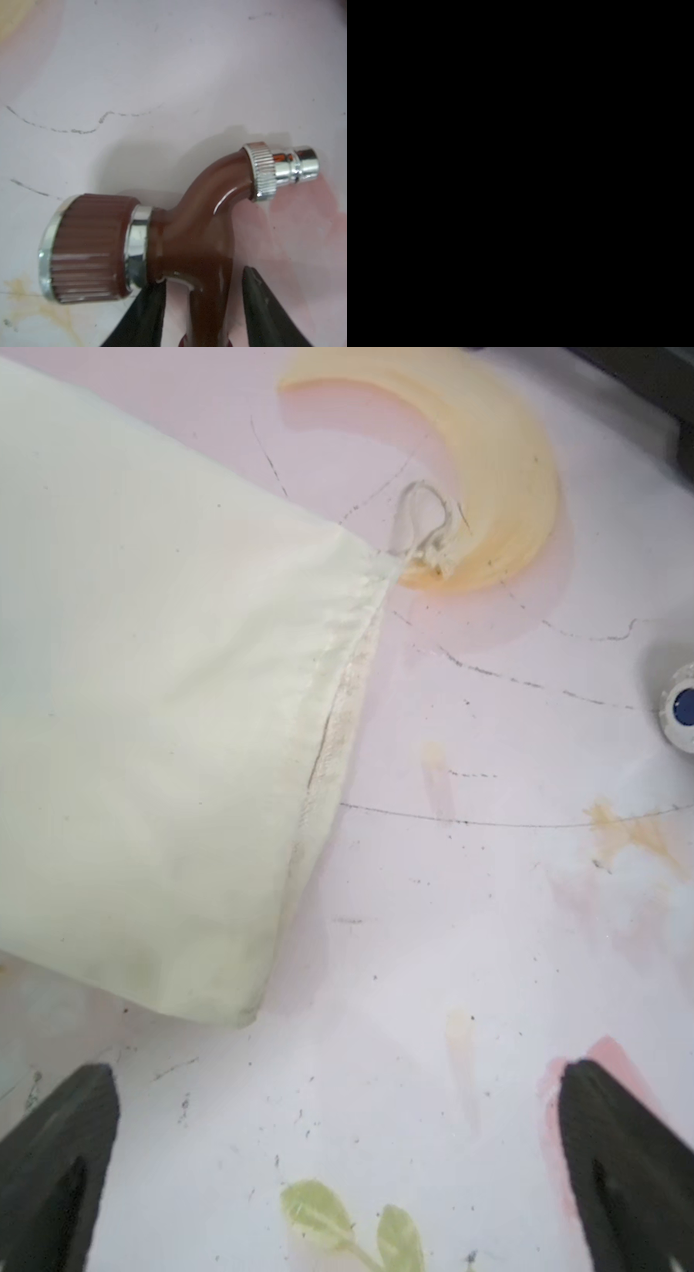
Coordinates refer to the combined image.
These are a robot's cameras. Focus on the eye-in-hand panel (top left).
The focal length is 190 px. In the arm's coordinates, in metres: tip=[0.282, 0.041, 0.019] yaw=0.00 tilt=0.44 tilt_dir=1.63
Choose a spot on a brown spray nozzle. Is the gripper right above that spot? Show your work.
Brown spray nozzle: at (192, 228)
Spot straight below the gripper: (203, 280)
Offset right in the picture ≈ -0.005 m
Offset up in the picture ≈ 0.029 m
Picture right, in the arm's axes = (cos(yaw), sin(yaw)) = (cos(0.00), sin(0.00)) = (1.000, 0.000)
Picture up, in the arm's axes = (-sin(yaw), cos(yaw)) = (0.000, 1.000)
Move = offset right * picture right + offset up * picture up = -0.005 * (1.000, 0.000) + 0.029 * (0.000, 1.000) = (-0.005, 0.029) m
New position = tip + move = (0.282, 0.041) + (-0.005, 0.029) = (0.277, 0.070) m
Length of the move = sqrt((-0.005)^2 + 0.029^2) = 0.029 m
Lined up (within 0.02 m)? 0.029 >= 0.02, so no
